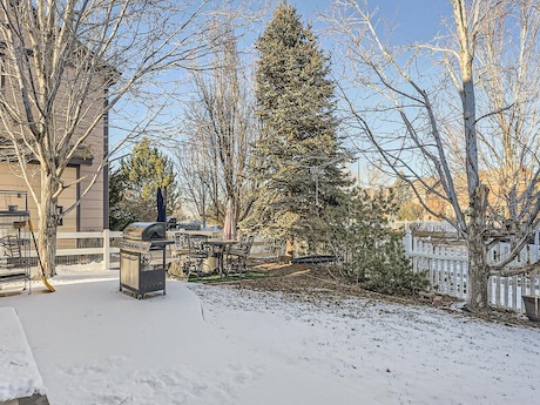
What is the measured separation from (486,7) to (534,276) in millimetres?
5301

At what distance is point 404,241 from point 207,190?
27.7ft

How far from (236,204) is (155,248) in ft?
25.9

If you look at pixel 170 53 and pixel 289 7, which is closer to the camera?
pixel 170 53

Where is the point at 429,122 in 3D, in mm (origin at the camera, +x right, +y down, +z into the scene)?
(3326, -1673, 8177)

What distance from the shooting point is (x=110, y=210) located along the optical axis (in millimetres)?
15613

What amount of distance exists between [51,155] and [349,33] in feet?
21.8

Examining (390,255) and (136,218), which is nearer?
(390,255)

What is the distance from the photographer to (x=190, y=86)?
516 inches

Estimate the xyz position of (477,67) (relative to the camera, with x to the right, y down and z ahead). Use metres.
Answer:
(5.31, -3.47, 10.13)

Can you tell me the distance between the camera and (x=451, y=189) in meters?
7.75

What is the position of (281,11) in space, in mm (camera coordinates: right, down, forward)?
(379, -7178, 14316)

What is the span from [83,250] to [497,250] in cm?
954

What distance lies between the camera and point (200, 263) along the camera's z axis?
9.35m

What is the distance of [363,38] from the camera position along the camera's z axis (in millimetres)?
8200

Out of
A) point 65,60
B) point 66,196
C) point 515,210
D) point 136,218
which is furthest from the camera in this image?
point 136,218

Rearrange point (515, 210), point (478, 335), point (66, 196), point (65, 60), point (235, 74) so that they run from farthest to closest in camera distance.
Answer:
point (235, 74), point (66, 196), point (515, 210), point (65, 60), point (478, 335)

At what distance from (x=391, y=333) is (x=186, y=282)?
4520 mm

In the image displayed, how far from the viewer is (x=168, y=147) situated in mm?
8877

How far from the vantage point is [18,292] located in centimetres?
592

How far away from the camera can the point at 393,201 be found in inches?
389

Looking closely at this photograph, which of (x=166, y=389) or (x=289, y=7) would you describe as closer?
(x=166, y=389)

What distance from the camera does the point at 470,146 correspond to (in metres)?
7.68
